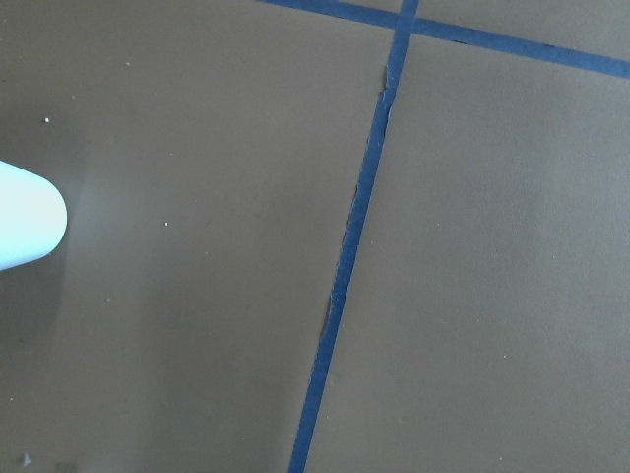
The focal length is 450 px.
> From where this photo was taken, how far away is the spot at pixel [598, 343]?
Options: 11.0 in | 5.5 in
11.0 in
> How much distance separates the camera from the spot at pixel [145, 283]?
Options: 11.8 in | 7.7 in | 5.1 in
11.8 in
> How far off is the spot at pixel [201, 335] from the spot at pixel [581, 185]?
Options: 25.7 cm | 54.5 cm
25.7 cm
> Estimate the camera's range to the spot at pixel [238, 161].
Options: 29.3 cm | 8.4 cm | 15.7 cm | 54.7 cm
29.3 cm
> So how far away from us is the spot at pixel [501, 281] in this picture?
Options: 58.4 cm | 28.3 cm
28.3 cm
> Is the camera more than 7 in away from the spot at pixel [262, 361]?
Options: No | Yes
Yes
